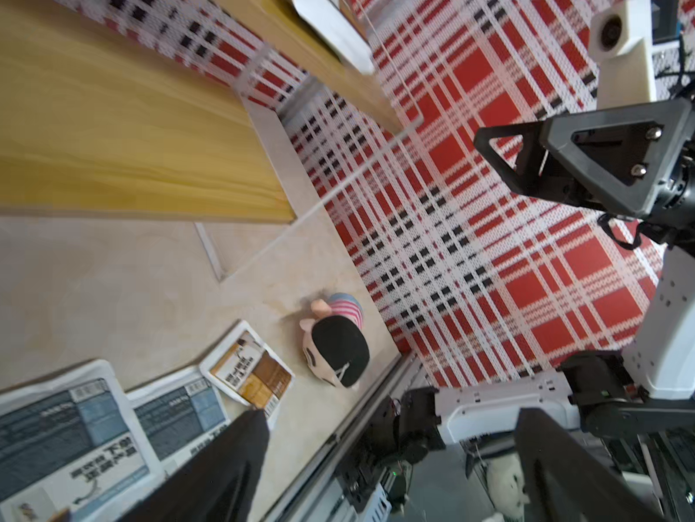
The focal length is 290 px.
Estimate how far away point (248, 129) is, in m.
0.38
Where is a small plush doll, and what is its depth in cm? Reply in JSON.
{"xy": [335, 348], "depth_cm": 45.5}
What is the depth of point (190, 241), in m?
0.43
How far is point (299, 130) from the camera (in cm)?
87.3
